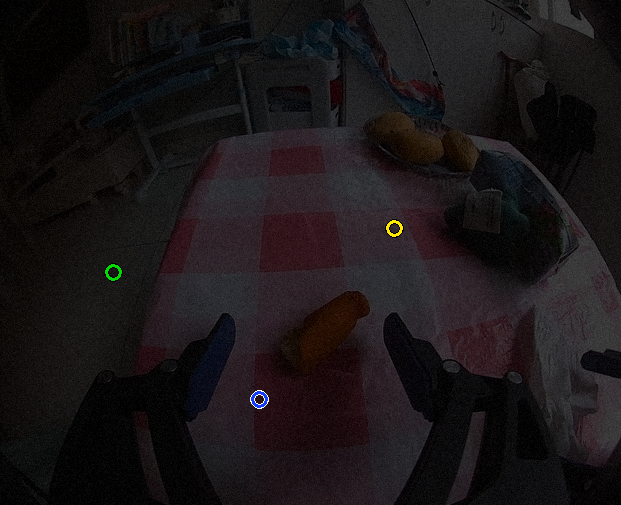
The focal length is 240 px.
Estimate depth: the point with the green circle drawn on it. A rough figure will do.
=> ~0.71 m
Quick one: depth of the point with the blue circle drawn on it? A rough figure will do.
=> ~0.11 m
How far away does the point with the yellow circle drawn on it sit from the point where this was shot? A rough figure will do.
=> ~0.18 m
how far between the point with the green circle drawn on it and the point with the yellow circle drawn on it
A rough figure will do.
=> ~0.98 m
